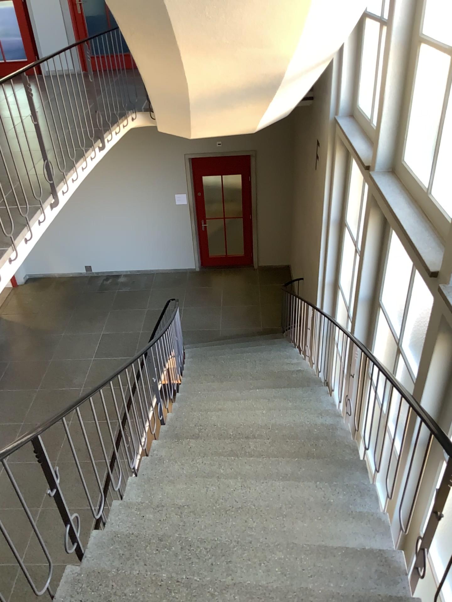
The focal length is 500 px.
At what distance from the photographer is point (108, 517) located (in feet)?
9.44

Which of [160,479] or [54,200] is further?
[54,200]

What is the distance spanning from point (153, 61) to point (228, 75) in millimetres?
560

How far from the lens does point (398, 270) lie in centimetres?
384

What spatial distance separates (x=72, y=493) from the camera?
8.11 ft

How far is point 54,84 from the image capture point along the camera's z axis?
3979 millimetres

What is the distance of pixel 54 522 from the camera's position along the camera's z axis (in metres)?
2.19

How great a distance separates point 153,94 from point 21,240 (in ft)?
5.84

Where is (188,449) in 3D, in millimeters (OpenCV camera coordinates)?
(-284, 1198, 3857)

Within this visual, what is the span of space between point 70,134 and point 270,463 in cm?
311

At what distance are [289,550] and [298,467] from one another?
3.19 ft

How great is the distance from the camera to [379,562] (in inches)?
95.8

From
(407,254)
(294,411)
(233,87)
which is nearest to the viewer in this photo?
(407,254)

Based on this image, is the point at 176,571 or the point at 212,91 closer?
the point at 176,571

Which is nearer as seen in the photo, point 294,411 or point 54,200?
point 54,200

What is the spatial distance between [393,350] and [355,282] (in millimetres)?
987

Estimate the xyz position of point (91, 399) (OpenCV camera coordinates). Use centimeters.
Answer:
(-73, 58, 274)

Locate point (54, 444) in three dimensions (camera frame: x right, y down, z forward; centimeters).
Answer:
(-77, 68, 225)

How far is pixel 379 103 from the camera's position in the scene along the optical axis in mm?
3752

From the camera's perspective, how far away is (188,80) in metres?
3.77

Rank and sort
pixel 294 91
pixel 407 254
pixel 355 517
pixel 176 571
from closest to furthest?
pixel 176 571
pixel 355 517
pixel 407 254
pixel 294 91

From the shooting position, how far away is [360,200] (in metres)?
4.59

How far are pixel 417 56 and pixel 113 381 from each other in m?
2.94
